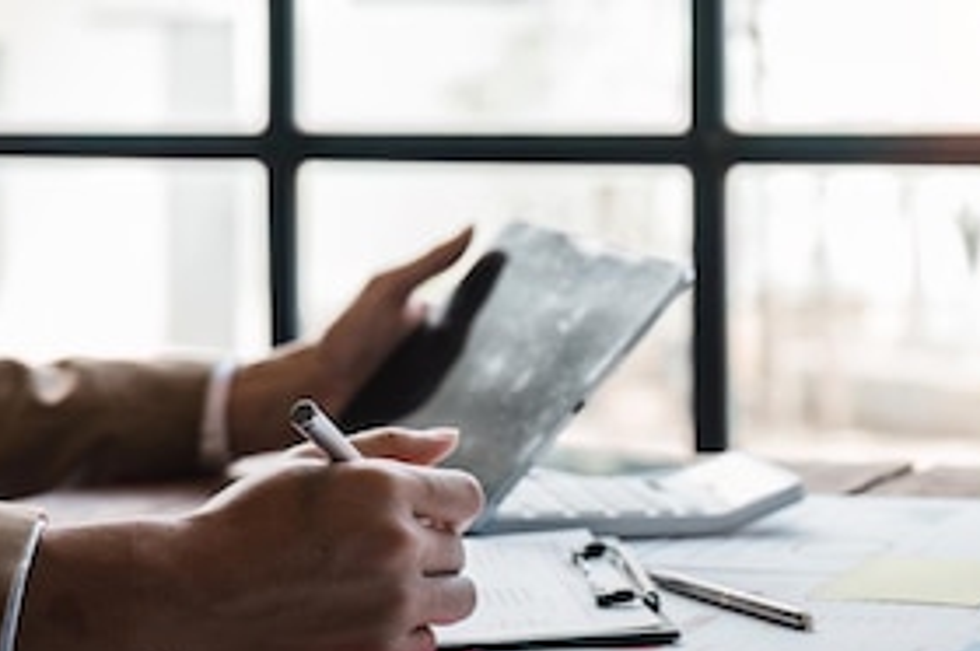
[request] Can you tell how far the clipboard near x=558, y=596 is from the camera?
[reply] It's about 160.7 cm away.
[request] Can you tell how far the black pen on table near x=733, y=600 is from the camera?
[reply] It's about 160.2 cm away.
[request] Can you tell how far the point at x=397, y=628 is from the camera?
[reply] It's about 145.4 cm away.
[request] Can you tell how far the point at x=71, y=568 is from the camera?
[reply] It's about 143.2 cm away.
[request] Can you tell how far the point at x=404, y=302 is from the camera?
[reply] It's about 196.8 cm away.
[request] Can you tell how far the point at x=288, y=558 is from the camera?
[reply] It's about 144.6 cm away.
